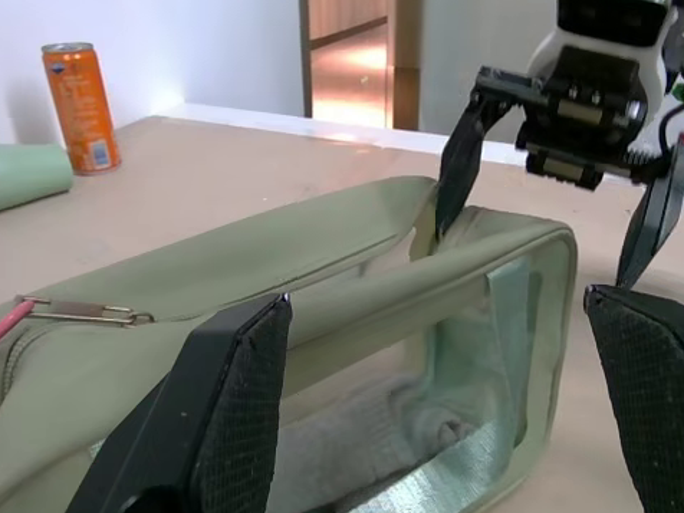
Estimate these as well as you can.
the surface at <516, 372>-the surface at <132, 440> closer to camera: the surface at <132, 440>
the surface at <42, 124> compared to the surface at <464, 446>, nearer: the surface at <464, 446>
greater camera distance (the surface at <680, 313>, the surface at <430, 411>): the surface at <430, 411>
depth at the surface at <326, 476>: 25.2 centimeters
